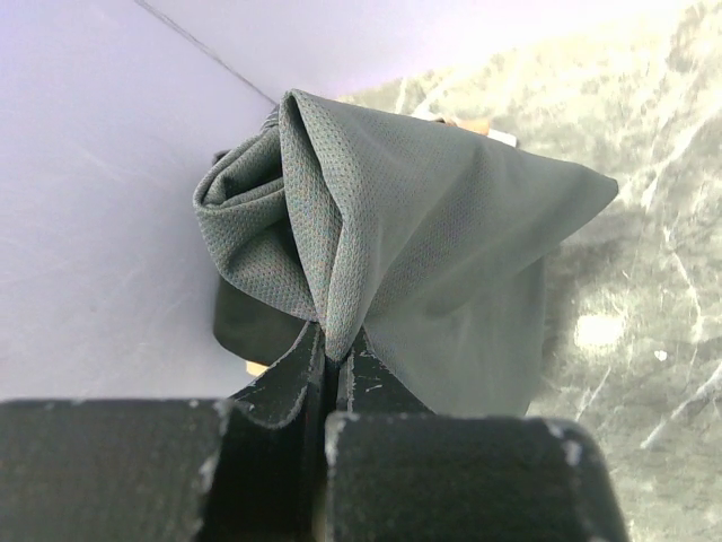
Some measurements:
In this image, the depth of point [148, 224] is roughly 39 cm.
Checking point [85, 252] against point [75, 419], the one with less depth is point [75, 419].
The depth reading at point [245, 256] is 13 cm.
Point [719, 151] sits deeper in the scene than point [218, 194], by 19 cm.
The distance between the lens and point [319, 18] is 40 cm.
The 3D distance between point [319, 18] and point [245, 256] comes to 35 cm.
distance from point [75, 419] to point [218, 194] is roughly 10 cm
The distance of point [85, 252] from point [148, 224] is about 6 cm.
